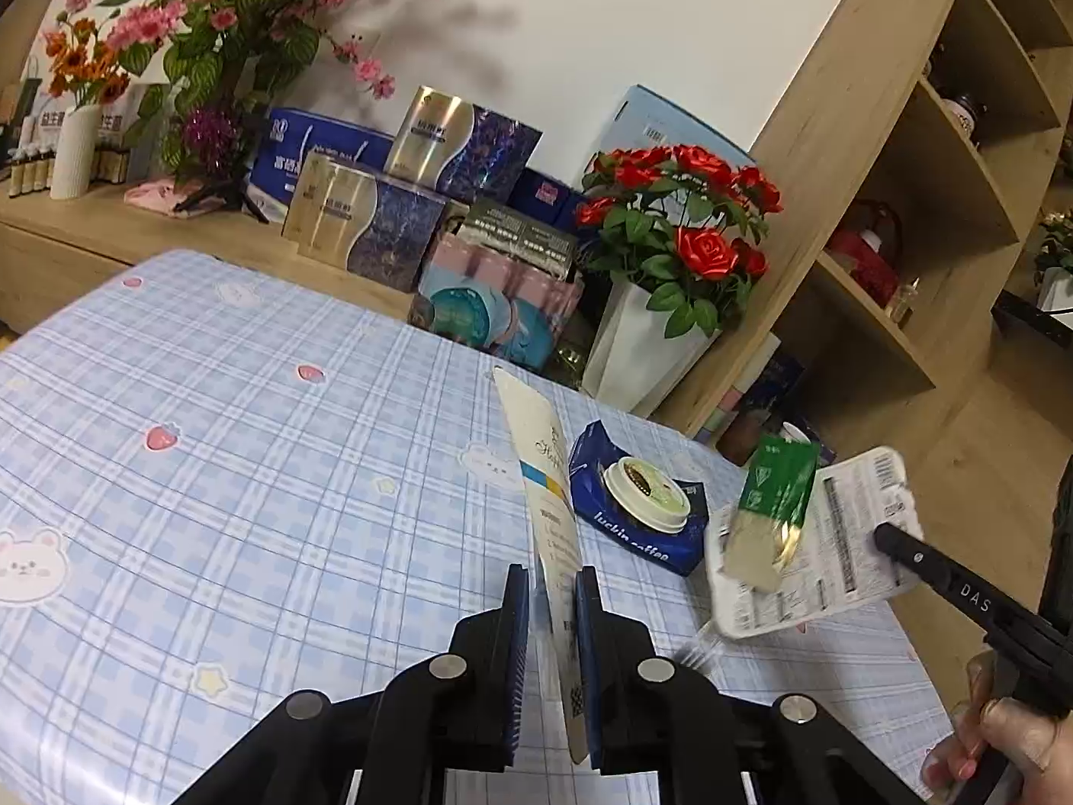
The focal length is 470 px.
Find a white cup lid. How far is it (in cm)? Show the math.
Position in the image: (644, 492)
Endpoints: (612, 465), (685, 527)
Span in pixels = √((685 - 612)² + (527 - 465)²) = 96 px
True span ≈ 8.7 cm
Distance = focal length · true span / span in pixels = 470 · 8.7 / 96 = 42.6 cm
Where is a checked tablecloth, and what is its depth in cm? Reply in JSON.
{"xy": [194, 423], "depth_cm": 27.0}
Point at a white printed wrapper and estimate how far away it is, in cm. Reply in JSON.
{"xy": [820, 553], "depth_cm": 29.1}
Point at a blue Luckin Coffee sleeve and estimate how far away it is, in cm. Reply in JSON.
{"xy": [640, 542], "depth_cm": 39.7}
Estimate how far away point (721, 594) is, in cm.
34.3
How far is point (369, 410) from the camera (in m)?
0.388
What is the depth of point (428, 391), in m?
0.459
